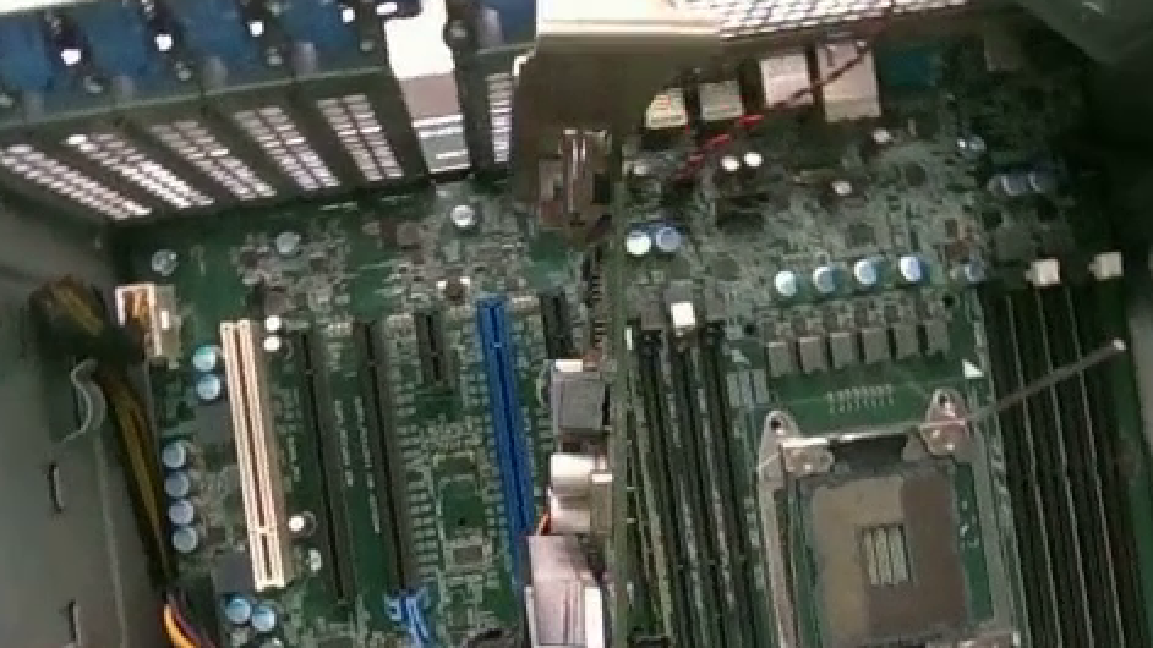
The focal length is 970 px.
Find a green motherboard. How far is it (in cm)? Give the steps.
Position in the image: (816, 277)
Endpoints: (201, 579), (1138, 441)
Size in the image = sqrt((1138 - 201)**2 + (579 - 441)**2) = 947 px
True size ~ 31.1 cm
Distance = focal length * true size / size in the image = 970 * 31.1 / 947 = 31.9 cm
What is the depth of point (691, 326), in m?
0.299
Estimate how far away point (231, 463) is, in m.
0.316
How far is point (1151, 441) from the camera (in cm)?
31.5
